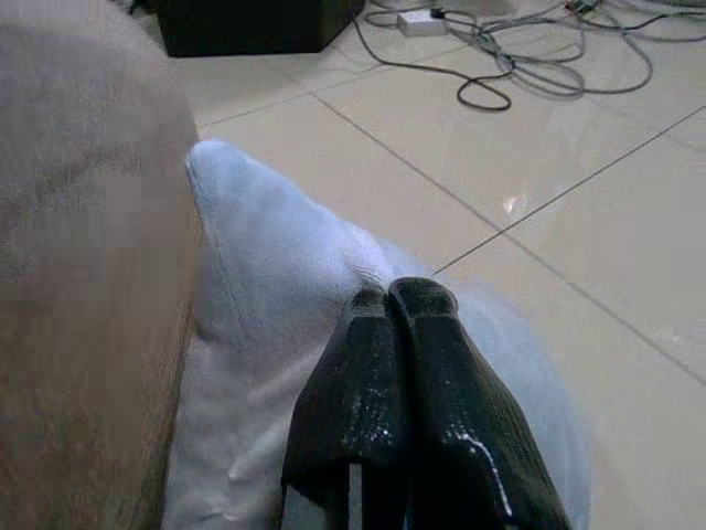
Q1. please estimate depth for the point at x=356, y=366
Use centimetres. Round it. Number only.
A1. 6

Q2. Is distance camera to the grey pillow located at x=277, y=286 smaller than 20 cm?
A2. Yep.

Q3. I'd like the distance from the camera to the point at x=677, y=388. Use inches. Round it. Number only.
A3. 22

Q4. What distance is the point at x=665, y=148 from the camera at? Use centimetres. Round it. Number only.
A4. 93

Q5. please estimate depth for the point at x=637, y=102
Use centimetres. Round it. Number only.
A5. 105

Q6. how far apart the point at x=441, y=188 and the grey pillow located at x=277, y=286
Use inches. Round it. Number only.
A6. 28

